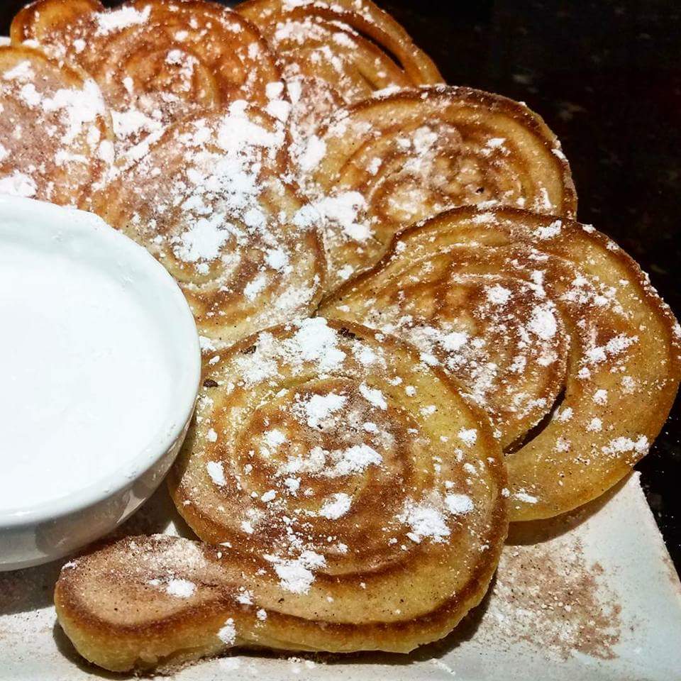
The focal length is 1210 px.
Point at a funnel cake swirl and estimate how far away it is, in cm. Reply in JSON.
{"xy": [307, 508], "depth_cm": 30.2}
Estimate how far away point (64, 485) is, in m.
0.28
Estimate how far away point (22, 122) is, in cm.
37.0
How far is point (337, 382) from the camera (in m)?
0.32
